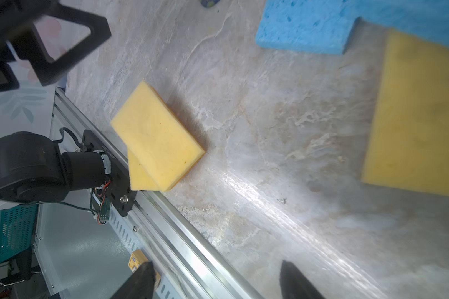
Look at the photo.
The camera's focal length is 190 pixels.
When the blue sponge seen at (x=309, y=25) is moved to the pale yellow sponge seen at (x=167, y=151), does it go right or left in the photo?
left

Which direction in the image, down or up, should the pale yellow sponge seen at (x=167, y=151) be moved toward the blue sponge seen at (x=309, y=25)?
up

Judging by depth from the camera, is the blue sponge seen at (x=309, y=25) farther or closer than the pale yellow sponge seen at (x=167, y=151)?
closer

